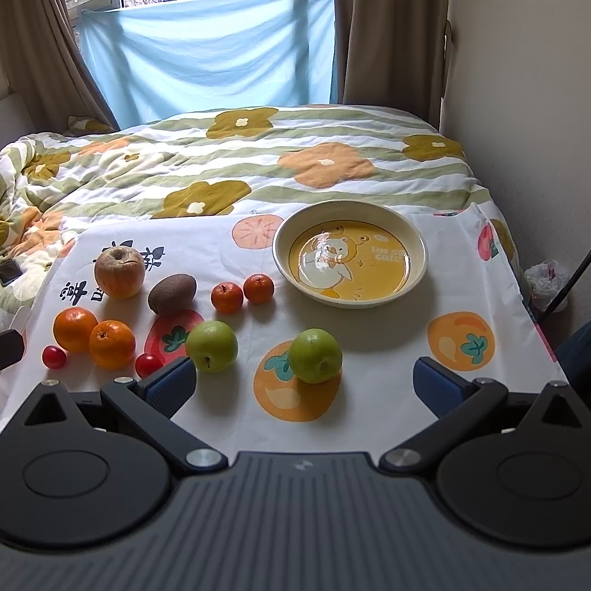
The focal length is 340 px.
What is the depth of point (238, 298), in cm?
39.8
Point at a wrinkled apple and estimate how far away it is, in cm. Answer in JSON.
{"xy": [119, 272], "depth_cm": 38.7}
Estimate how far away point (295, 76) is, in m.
1.506
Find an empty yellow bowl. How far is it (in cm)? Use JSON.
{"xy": [415, 237], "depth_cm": 44.9}
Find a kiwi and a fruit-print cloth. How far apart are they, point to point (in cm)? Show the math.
Kiwi: pixel (172, 293), depth ≈ 38.9 cm
Fruit-print cloth: pixel (379, 346), depth ≈ 37.1 cm
Difference across the image ≈ 25.0 cm
Depth difference = 38.9 − 37.1 = 1.8 cm
Distance = √(difference across the image² + depth difference²) = √(25.0² + 1.8²) = 25.1 cm
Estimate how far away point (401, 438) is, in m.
0.297
